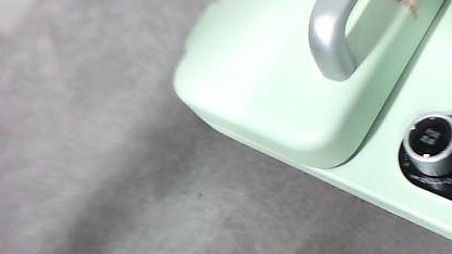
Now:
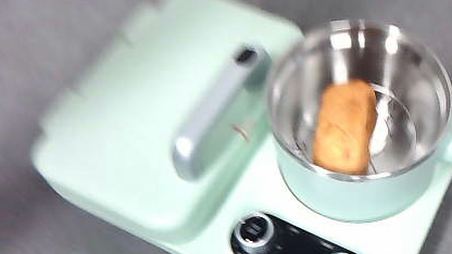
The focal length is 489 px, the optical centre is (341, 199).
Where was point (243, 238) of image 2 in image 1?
[418, 152]
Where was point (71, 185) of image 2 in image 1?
[206, 104]
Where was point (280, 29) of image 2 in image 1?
out of view
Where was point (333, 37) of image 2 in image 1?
out of view
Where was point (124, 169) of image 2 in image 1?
[261, 76]
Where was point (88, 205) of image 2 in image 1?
[231, 130]
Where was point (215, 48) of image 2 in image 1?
out of view
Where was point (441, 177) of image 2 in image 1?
out of view
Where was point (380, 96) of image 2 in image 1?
out of view
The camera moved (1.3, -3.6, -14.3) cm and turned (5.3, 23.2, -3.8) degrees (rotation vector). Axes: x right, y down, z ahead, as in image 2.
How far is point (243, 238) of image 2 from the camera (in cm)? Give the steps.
Same point in image 1: (418, 152)
Lens distortion: small
Corrected for the turn = (418, 152) rotated by (-5.3, -23.2, 3.8) degrees = (218, 196)
Disparity in y = 196 - 238 = -42 px
Pixels from centre = 196 - 199 = -3 px
Depth = (focal length * move down - pixels from centre * move ahead) / disparity = (489 * (-3.6) - (-3) * (-14.3)) / (-42) = (-1760.4 - 42.9) / (-42) = -1803.3 / (-42) = 42.9 cm
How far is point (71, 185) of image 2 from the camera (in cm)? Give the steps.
Same point in image 1: (206, 104)
Lens distortion: small
Corrected for the turn = (206, 104) rotated by (-5.3, -23.2, 3.8) degrees = (-37, 117)
Disparity in x = -37 - 71 = -108 px
Pixels from centre = -37 - 341 = -378 px
Depth = (focal length * move right - pixels from centre * move ahead) / disparity = (489 * 1.3 - (-378) * (-14.3)) / (-108) = (635.7 - 5405.4) / (-108) = -4769.7 / (-108) = 44.2 cm
